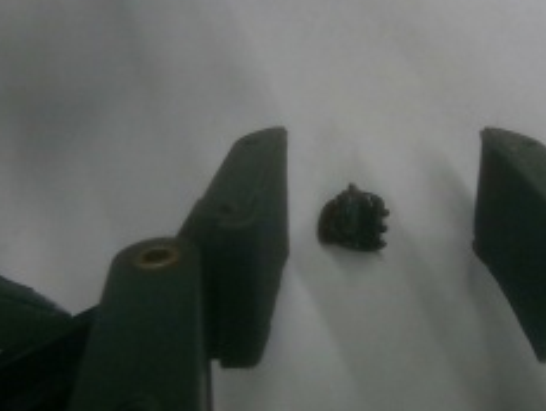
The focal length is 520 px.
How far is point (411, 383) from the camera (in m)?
0.103
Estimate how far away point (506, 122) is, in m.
0.132
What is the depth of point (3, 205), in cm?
13.3
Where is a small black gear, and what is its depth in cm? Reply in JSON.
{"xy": [354, 217], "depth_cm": 11.9}
